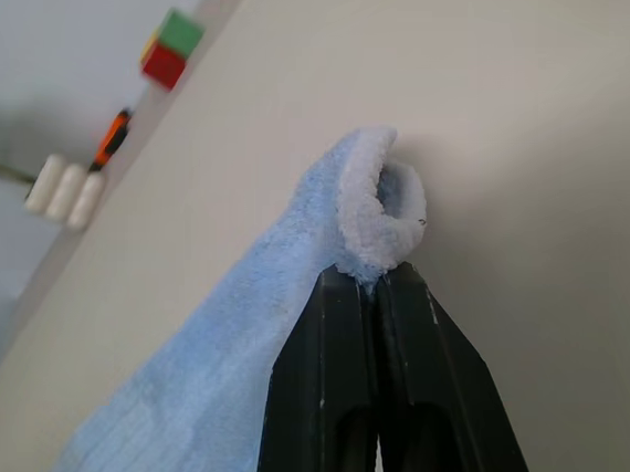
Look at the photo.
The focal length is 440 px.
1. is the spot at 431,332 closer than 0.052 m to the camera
No.
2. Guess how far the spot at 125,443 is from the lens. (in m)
0.197 m.
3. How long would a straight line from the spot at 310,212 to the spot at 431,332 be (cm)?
6.9 cm.
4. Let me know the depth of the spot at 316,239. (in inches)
4.8 in.
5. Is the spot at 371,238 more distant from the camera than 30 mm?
Yes.
